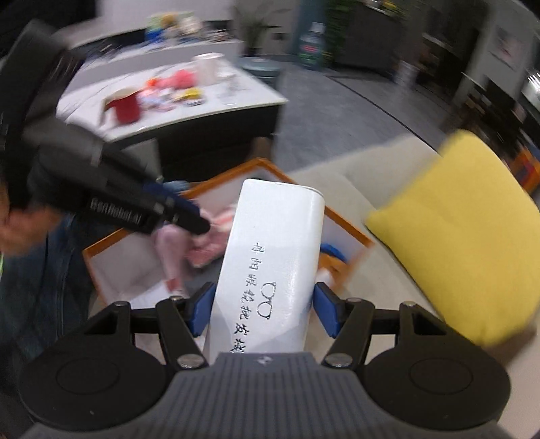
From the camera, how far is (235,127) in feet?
2.605

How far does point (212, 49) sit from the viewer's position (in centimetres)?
171.7

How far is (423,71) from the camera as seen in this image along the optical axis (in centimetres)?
314.5

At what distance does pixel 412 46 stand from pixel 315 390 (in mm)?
4581

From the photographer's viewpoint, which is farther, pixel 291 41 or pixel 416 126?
pixel 291 41

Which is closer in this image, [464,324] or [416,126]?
[464,324]

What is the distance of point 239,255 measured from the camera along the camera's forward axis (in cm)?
13.2

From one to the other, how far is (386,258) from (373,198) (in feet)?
0.581

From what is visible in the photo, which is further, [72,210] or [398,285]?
[398,285]

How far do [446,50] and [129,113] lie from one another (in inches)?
192.46

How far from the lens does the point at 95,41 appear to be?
130.2cm

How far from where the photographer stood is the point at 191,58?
168.4 centimetres

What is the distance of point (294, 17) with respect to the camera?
78.10 inches

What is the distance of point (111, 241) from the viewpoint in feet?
0.890

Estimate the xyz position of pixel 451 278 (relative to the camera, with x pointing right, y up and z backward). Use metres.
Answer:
(0.319, -0.088, -0.344)

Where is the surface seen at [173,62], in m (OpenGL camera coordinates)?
(-0.737, 1.325, -1.629)

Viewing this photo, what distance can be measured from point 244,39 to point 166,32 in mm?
746
